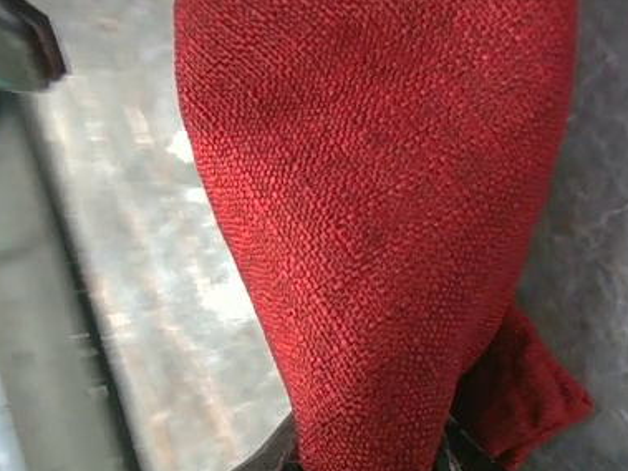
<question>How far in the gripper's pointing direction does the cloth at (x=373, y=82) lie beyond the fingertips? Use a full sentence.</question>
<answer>Ignoring sideways offset, the cloth at (x=373, y=82) is ahead of the fingertips along the gripper's axis by 0.6 cm.</answer>
